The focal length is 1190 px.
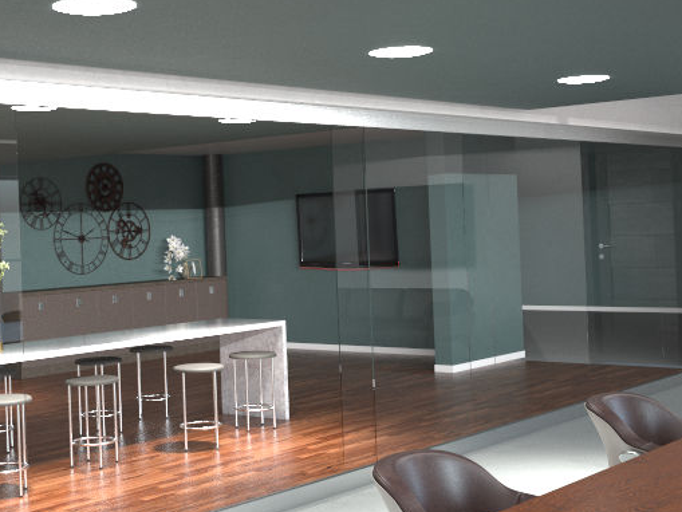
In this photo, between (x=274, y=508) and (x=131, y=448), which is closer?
(x=274, y=508)

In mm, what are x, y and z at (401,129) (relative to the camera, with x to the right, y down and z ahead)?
(331, -704, 6631)

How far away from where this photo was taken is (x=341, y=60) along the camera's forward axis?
4.85 meters

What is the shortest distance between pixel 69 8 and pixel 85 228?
362 inches

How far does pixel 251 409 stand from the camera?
7.99 meters

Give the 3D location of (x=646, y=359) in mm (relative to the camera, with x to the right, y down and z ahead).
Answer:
(2271, 771, 9184)

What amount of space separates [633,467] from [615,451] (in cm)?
72

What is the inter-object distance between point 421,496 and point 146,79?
2488 millimetres

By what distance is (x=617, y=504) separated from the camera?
2.79 meters

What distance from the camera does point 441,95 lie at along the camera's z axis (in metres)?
6.42

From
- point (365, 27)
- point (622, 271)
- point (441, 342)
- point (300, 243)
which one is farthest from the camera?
point (300, 243)

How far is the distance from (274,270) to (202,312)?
3.09 feet

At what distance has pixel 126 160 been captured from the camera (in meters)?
12.8

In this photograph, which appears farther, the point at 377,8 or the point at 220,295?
the point at 220,295

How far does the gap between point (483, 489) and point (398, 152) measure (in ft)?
11.9

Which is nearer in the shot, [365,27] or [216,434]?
[365,27]

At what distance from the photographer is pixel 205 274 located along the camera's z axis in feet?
45.3

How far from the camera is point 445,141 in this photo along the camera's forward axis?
6.99m

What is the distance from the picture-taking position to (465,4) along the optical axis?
3.71m

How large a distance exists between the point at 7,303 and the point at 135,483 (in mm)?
2236

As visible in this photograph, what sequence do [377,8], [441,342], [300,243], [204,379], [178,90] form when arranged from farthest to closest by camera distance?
1. [300,243]
2. [204,379]
3. [441,342]
4. [178,90]
5. [377,8]

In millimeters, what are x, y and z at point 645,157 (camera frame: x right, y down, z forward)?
(2296, -753, 9252)

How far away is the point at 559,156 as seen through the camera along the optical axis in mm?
8132
